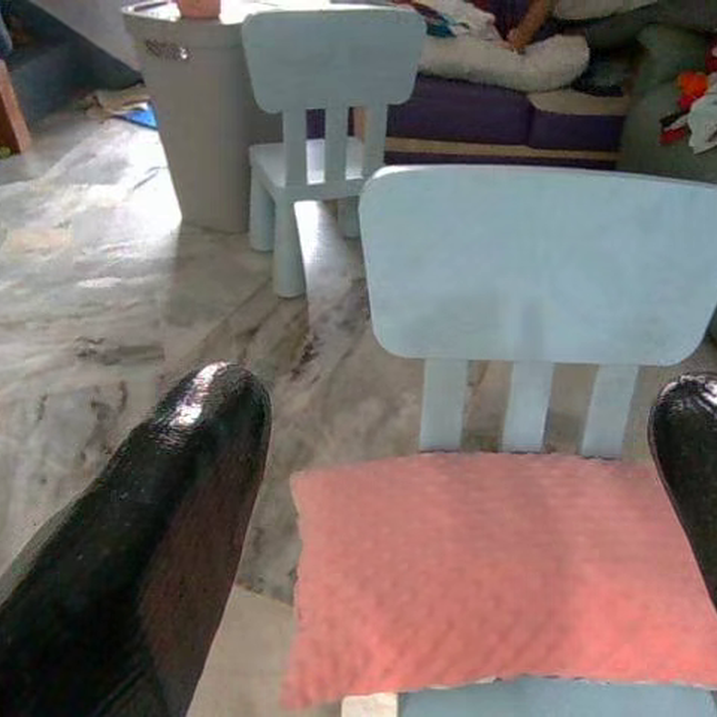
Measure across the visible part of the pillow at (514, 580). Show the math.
Physical span ≈ 21.2 cm
Edge pixels: (510, 455), (517, 673)
Span in pixels = √((517 - 510)² + (673 - 455)²) = 218 px
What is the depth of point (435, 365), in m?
0.629
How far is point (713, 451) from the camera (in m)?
0.084
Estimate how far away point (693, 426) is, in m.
0.089
